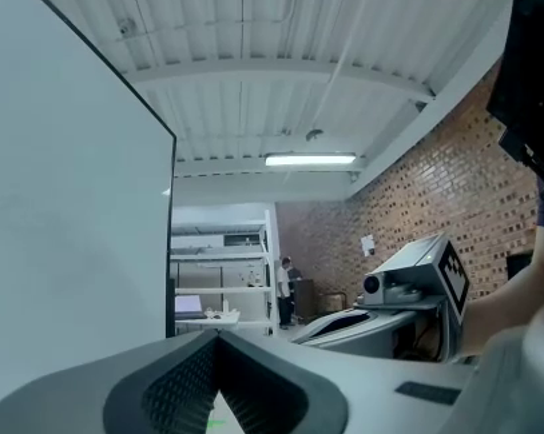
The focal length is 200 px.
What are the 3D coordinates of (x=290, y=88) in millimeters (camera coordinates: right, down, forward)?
(246, -1313, 1945)

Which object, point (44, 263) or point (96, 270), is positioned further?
point (96, 270)

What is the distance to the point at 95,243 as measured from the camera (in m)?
0.313

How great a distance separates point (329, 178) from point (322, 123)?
135.8cm

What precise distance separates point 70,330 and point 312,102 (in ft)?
8.503

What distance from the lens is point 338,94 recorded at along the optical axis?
6.860 ft

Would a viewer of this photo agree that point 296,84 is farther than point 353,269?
No

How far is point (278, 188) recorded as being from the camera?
353.0 centimetres

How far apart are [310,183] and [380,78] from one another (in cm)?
208.0

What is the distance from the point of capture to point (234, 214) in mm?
4924

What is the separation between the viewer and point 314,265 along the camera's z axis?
5357mm

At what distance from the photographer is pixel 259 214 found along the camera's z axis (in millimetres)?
4995

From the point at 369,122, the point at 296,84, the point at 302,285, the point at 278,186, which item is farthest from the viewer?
the point at 302,285

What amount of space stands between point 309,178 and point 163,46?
9.713 feet

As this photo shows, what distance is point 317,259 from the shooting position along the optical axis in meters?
5.184

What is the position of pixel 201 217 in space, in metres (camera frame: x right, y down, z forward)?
(-1.722, -0.008, 4.735)

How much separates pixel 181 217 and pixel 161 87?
12.067 feet

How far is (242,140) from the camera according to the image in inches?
104.00

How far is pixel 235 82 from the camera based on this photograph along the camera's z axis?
1.756 meters

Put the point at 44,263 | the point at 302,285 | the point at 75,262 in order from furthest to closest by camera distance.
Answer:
the point at 302,285, the point at 75,262, the point at 44,263

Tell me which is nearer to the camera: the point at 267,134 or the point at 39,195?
the point at 39,195

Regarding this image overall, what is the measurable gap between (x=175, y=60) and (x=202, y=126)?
904mm

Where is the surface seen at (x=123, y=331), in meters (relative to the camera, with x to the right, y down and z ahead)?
(-0.328, 0.273, 0.342)
